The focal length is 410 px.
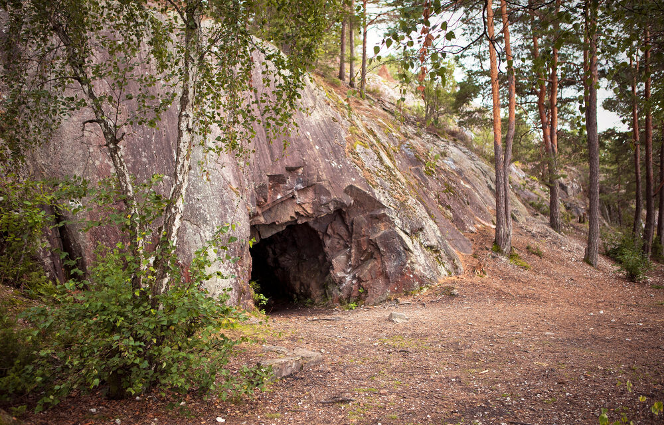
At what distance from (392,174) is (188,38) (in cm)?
961

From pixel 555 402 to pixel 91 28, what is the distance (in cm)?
710

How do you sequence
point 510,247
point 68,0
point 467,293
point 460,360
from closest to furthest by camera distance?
point 68,0 < point 460,360 < point 467,293 < point 510,247

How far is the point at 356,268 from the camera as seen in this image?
1197 cm

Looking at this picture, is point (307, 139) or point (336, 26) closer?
point (336, 26)

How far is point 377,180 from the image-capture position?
12719 mm

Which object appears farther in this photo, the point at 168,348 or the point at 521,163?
the point at 521,163

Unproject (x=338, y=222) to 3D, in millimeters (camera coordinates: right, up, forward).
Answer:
(189, -289, 12281)

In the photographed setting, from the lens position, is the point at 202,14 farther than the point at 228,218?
No

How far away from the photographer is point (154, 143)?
8.71 meters

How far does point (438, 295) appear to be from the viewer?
1134 cm

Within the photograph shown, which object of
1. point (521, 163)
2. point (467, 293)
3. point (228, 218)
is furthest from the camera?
point (521, 163)

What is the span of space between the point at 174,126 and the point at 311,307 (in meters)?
6.29

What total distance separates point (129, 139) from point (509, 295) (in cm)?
1038

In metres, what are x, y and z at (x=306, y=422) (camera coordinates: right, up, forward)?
(-0.27, -2.21, 4.32)

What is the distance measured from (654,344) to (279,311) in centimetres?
868

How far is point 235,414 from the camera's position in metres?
4.31

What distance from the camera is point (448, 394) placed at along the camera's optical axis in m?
4.97

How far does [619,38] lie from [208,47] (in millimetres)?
4173

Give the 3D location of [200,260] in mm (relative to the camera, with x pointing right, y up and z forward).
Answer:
(-1330, -488, 4148)

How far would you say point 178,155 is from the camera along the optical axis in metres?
4.73

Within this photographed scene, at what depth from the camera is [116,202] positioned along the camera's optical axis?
20.9 feet

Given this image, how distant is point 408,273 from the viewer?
11.8m
